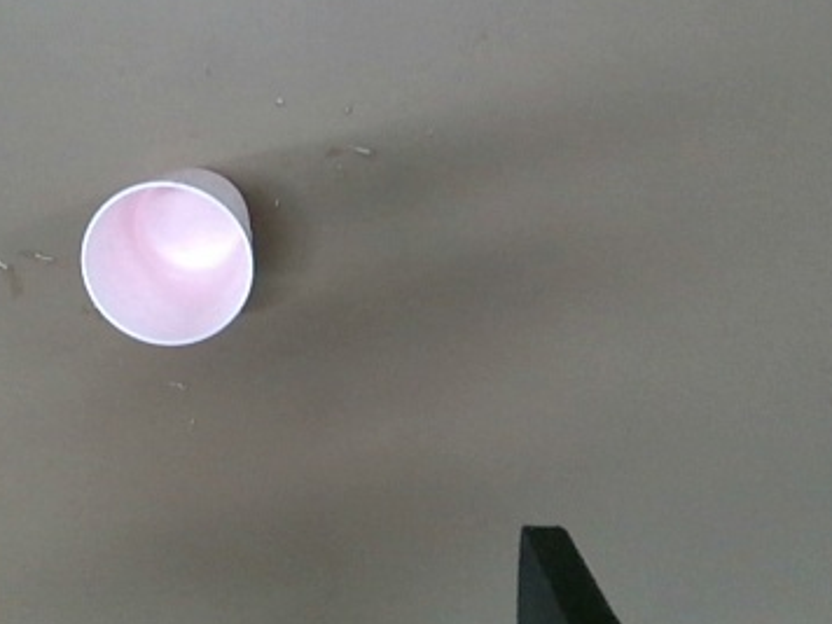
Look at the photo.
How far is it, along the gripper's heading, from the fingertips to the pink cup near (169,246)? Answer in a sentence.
The fingertips would draw level with the pink cup near (169,246) after a forward move of 0.32 metres.
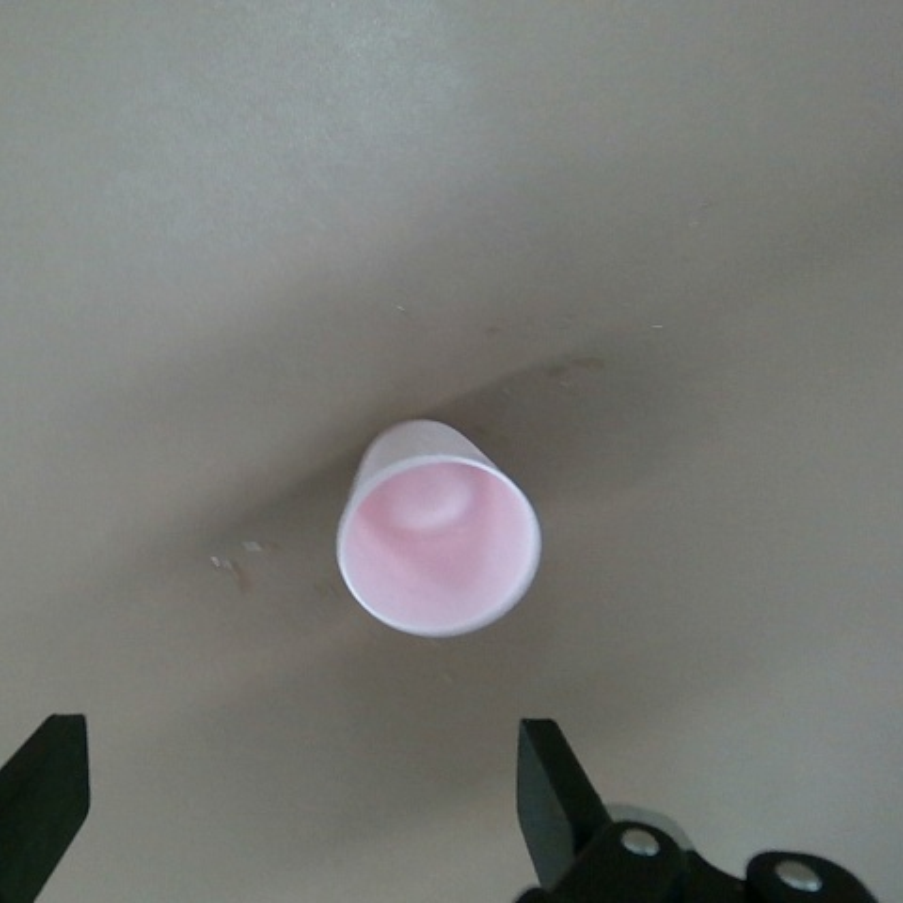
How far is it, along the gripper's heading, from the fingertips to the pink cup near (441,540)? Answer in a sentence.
The fingertips would draw level with the pink cup near (441,540) after a forward move of 0.19 metres.
